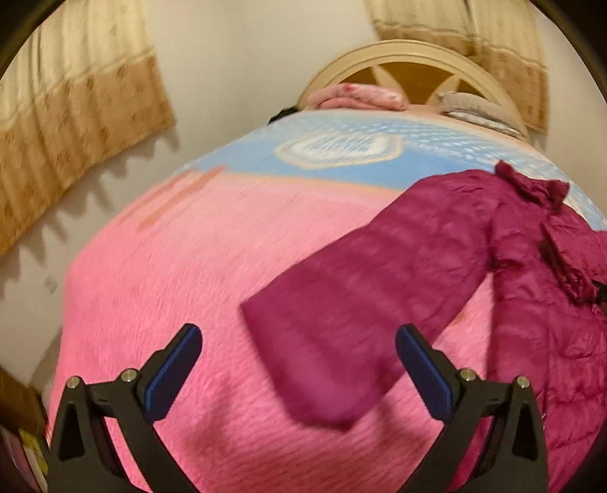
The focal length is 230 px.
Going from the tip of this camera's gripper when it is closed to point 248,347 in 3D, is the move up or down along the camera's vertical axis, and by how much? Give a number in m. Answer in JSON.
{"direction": "down", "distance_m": 0.035}

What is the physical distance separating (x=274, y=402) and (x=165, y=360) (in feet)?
0.309

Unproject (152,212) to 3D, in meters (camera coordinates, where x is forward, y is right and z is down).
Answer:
(0.392, -0.287, -0.092)

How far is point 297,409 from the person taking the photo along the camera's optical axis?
121 mm

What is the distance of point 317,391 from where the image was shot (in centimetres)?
12.1

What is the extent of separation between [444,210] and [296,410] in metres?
0.261

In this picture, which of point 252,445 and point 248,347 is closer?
point 252,445

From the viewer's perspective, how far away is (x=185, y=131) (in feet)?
4.247

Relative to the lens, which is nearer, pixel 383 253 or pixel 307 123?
pixel 383 253

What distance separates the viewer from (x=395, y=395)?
12.7cm

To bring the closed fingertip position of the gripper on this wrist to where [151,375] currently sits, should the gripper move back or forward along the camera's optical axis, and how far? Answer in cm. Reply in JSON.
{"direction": "back", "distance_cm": 6.8}

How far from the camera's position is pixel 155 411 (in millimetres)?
56

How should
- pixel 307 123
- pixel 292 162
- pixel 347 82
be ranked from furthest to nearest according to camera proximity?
pixel 347 82, pixel 307 123, pixel 292 162

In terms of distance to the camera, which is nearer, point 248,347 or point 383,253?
point 248,347

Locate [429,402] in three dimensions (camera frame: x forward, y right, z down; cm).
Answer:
(6.4, 5.0, 5.4)

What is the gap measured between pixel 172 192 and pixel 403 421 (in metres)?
0.550

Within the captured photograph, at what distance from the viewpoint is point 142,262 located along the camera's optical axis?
273 millimetres

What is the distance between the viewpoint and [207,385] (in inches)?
5.88

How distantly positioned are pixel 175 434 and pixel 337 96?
1.419 metres

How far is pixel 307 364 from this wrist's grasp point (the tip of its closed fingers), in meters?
0.034

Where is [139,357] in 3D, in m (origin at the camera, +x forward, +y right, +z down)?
(0.167, -0.148, 0.093)

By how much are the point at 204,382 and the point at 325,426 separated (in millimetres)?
96

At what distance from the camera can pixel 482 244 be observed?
199 millimetres

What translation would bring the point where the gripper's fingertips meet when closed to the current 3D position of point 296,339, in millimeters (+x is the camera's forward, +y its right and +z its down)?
(22, 0, 21)

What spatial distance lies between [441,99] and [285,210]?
1580 millimetres

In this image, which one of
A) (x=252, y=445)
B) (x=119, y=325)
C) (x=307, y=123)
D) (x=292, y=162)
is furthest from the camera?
(x=307, y=123)

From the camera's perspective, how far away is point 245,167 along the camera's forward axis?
485mm
